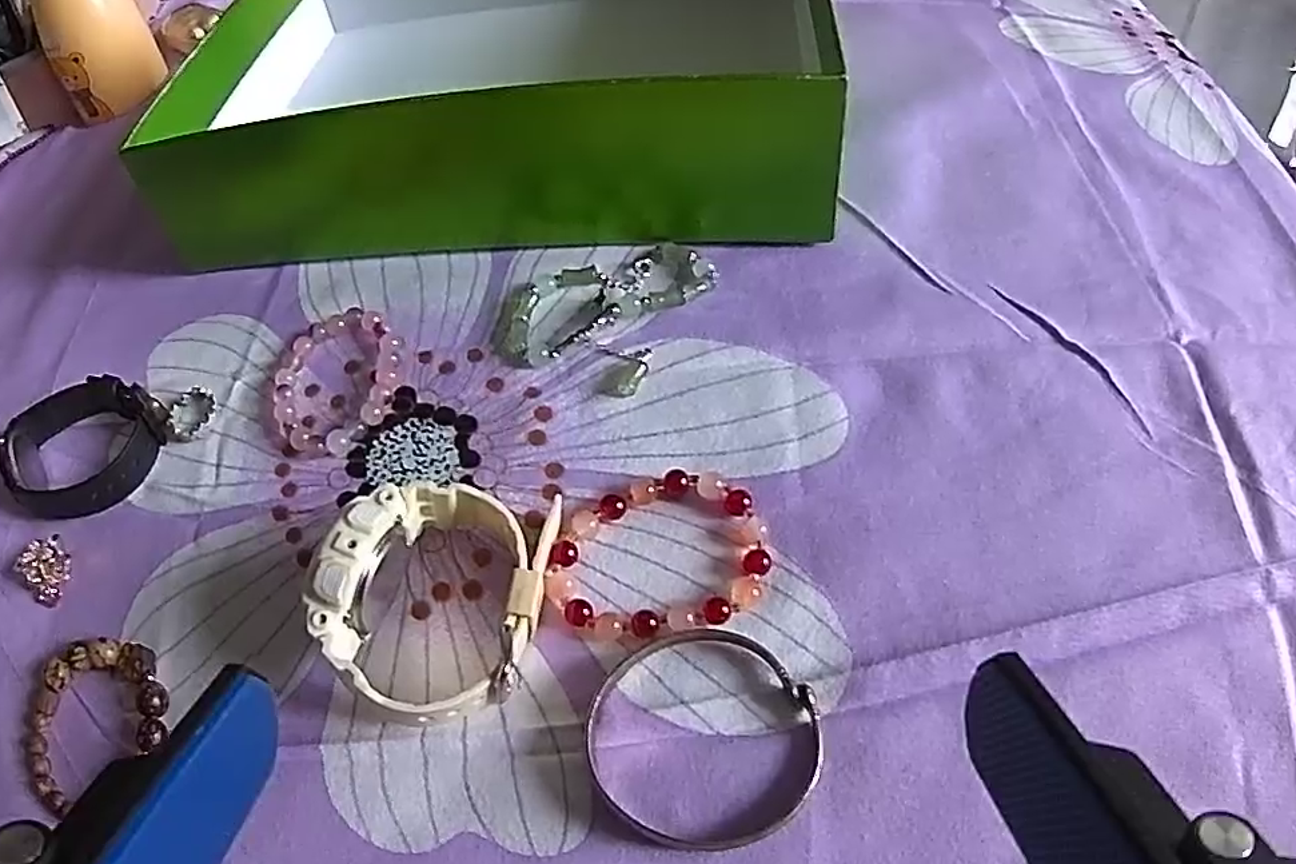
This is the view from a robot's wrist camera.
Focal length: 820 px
If the arm reached for the image centre instead of the black watch at x=154, y=421, which way would it need to shift to reach the black watch at x=154, y=421, left or right? Return JSON.
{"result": "left"}
Moving a pointer rightward across the image, is the cream watch at x=398, y=510 reached after the black watch at x=154, y=421? Return JSON.
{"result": "yes"}
If I push the cream watch at x=398, y=510 from its left side, will it move toward the centre or away from the centre of the photo? Return JSON.
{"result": "toward the centre"}
If the camera swivels sideways, in which direction, right or left, is the cloth at x=1080, y=402 lost before it is ever centred? Return JSON.
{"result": "left"}
